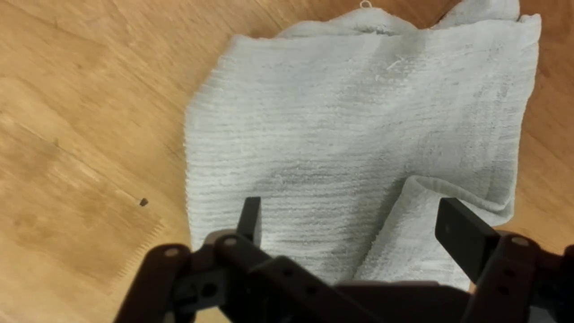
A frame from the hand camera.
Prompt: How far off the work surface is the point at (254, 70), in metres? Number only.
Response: 0.028

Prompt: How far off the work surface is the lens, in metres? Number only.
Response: 0.204

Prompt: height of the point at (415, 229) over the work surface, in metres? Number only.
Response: 0.032

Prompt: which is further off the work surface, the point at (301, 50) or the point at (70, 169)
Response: point at (301, 50)

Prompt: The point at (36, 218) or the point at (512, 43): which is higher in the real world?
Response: point at (512, 43)

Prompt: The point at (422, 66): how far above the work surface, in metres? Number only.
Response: 0.027

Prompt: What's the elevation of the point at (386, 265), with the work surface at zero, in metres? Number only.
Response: 0.031

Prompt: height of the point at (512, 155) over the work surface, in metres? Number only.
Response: 0.016

